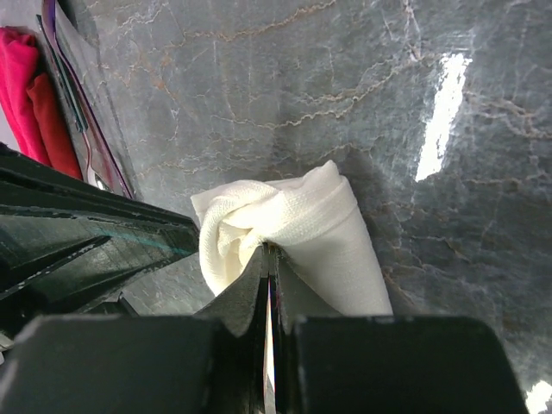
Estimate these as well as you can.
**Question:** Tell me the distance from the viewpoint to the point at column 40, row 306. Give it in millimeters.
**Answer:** Approximately 139 millimetres

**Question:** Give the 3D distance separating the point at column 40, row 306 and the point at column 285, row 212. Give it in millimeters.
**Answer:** Approximately 111 millimetres

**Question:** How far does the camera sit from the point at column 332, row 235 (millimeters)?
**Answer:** Approximately 114 millimetres

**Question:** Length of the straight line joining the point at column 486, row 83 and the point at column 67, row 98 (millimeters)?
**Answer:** Approximately 347 millimetres

